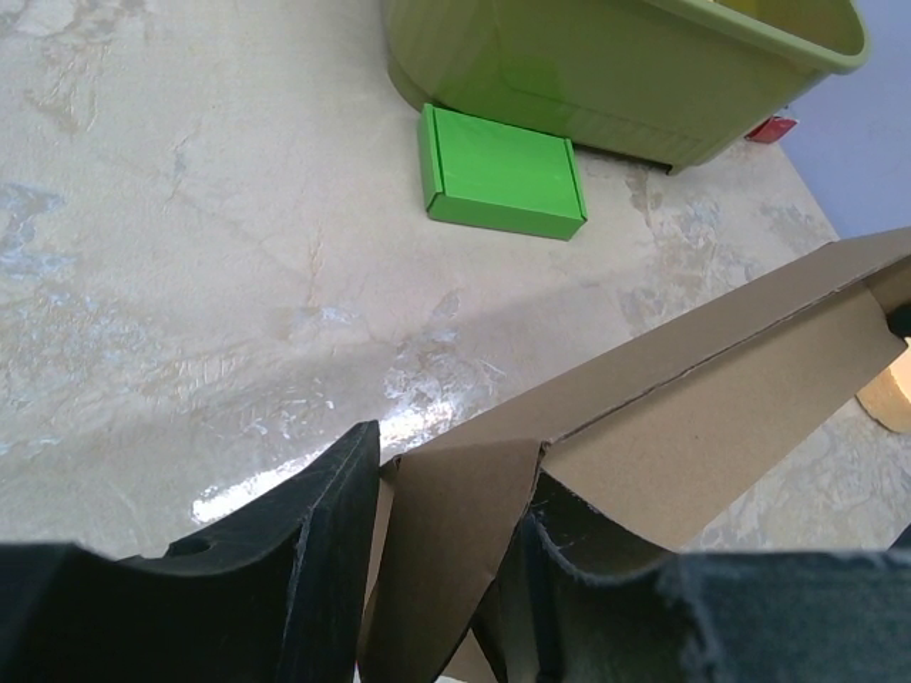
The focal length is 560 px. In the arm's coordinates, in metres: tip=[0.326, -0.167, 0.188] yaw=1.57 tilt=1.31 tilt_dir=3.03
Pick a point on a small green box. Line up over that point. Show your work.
Small green box: pixel (498, 177)
Spot straight below the gripper: (317, 524)
Offset right in the image: about 0.099 m
Offset up in the image: about 0.250 m
Image right, in the arm's axes = (cos(yaw), sin(yaw)) = (cos(1.57), sin(1.57)) = (0.001, 1.000)
Image up, in the arm's axes = (-sin(yaw), cos(yaw)) = (-1.000, 0.001)
Move = offset right * image right + offset up * image up = 0.099 * (0.001, 1.000) + 0.250 * (-1.000, 0.001) = (-0.250, 0.099) m
Goal = tip + move = (0.326, -0.167) + (-0.250, 0.099) = (0.076, -0.068) m
Distance to move = sqrt((-0.250)^2 + 0.099^2) = 0.269 m
Lined up before moving (within 0.02 m)? 0.269 >= 0.02, so no
